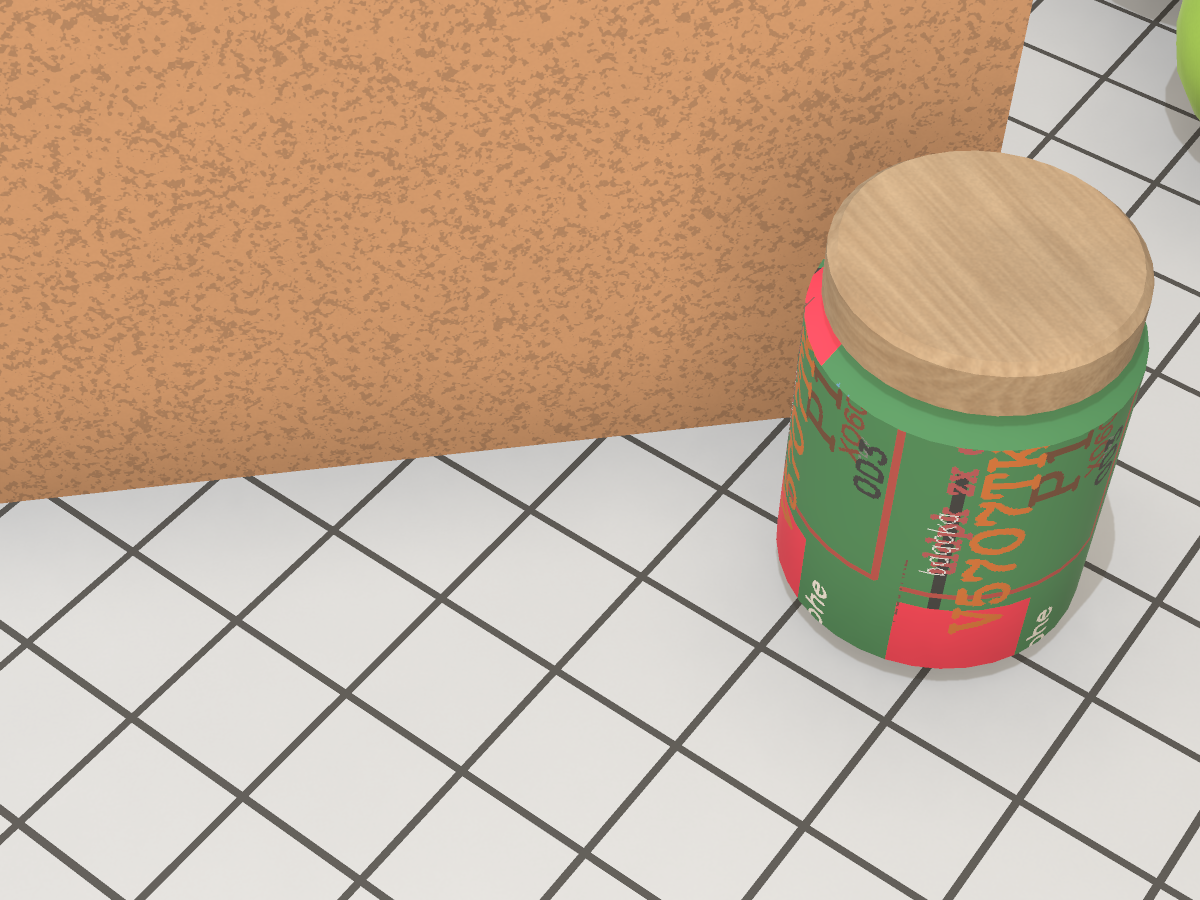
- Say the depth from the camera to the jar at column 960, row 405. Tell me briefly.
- 39.0 centimeters from the camera.
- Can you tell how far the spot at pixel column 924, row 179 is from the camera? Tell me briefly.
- Roughly 41.6 centimeters.
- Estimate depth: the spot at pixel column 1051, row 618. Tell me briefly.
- 45.2 centimeters or so.
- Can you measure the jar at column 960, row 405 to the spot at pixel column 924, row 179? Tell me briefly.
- About 5.4 centimeters, straight-line.
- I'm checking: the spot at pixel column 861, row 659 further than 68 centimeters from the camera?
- no
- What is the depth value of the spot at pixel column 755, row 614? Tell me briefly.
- Close to 46.6 centimeters.
